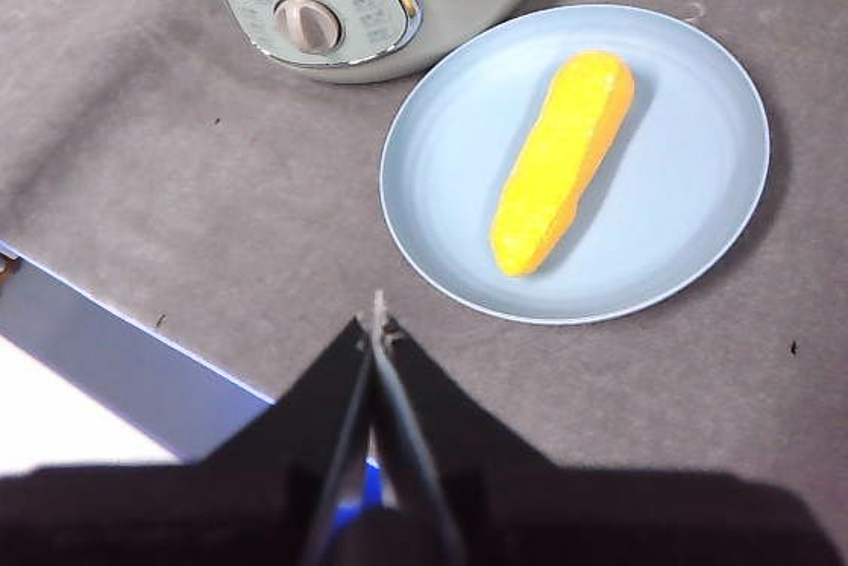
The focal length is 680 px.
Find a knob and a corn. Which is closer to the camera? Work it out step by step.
Knob: pixel (310, 26), depth ≈ 39.9 cm
Corn: pixel (590, 94), depth ≈ 35.7 cm
Depths: 35.7 < 39.9
Closer: corn
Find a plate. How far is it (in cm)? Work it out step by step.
Position in the image: (671, 198)
Edge pixels: (381, 164), (766, 164)
Size in pixels = 766 - 381 = 385 px
Real size ≈ 19.9 cm
Depth = focal length * real size / size in pixels = 680 * 19.9 / 385 = 35.1 cm
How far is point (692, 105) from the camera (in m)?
0.372
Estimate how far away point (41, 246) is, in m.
0.511
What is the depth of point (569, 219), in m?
0.346
